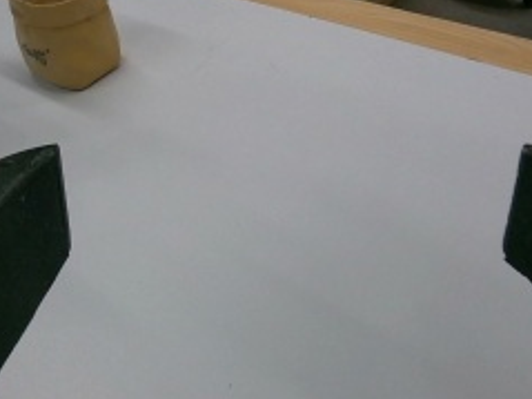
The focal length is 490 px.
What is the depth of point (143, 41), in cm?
45.3
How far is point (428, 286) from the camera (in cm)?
24.5
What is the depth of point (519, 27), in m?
1.61
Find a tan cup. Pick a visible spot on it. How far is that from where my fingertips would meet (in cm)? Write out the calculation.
Where the fingertips would meet: at (280, 161), depth ≈ 11.2 cm
Tan cup: at (63, 25), depth ≈ 36.1 cm
Forward = object depth - fingertip depth = 36.1 - 11.2 = 24.9 cm
Right of the fingertips ≈ -14.2 cm
Down from the fingertips ≈ -8.7 cm
Straight-line distance = √(forward² + right² + down²) = √(24.9² + (-14.2)² + (-8.7)²) = 30.0 cm
